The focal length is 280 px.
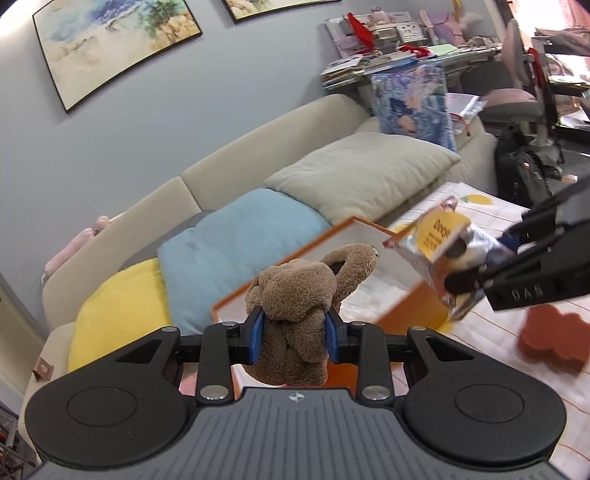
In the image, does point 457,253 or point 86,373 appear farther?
point 457,253

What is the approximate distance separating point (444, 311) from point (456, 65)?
4.571 ft

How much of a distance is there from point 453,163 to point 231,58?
1.161 metres

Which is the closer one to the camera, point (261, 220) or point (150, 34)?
point (261, 220)

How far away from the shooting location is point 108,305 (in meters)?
0.599

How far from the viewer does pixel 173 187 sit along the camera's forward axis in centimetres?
107.9

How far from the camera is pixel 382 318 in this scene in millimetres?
274

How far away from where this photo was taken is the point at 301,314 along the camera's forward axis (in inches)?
5.07

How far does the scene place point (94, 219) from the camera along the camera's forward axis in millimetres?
1069

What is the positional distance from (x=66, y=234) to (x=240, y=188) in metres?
0.924

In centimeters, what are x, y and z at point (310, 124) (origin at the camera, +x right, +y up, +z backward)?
(7.1, 58.8, -123.7)

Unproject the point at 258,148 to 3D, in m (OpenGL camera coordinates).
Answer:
(-0.168, 0.441, -1.173)

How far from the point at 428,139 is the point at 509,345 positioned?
0.714m

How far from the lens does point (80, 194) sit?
3.290ft

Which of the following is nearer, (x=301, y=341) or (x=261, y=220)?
(x=301, y=341)

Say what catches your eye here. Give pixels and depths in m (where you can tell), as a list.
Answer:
- brown sponge (549, 336)
- brown plush toy (303, 295): 0.130 m
- open orange box (372, 236): 0.448 m

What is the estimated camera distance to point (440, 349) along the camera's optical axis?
3.21 inches

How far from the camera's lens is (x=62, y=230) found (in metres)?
0.996
